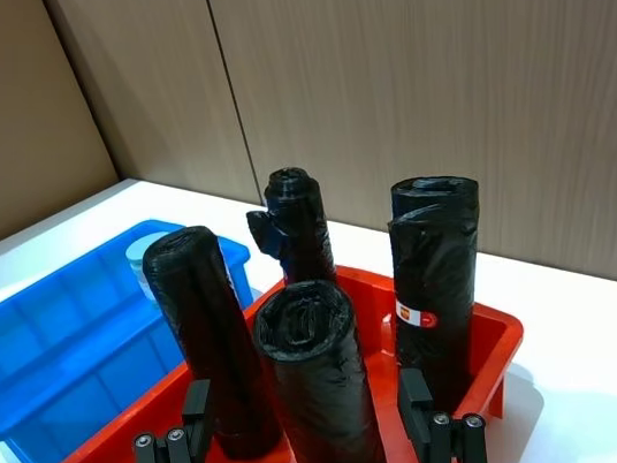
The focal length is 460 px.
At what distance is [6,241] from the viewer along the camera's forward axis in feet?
2.429

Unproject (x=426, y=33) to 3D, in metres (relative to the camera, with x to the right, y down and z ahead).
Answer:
(0.102, -0.170, 0.398)

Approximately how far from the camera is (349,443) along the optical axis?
0.610 ft

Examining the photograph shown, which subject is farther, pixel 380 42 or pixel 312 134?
pixel 312 134

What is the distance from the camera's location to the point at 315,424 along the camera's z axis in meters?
0.178

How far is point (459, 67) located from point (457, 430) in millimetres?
336

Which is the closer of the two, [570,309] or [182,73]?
[570,309]

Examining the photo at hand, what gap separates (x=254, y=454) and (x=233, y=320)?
0.354 feet

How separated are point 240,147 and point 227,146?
0.026 metres

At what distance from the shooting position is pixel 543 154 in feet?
1.268

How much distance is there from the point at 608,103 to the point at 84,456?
42.3cm

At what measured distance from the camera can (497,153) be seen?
0.411 m

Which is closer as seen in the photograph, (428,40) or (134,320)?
(428,40)

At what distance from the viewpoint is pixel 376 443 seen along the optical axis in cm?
20.3

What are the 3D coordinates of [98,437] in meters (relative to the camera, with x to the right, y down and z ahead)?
(-0.125, 0.122, 0.259)

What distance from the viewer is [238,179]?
26.43 inches

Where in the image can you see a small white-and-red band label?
(417, 316)

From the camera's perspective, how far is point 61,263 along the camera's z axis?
2.077ft
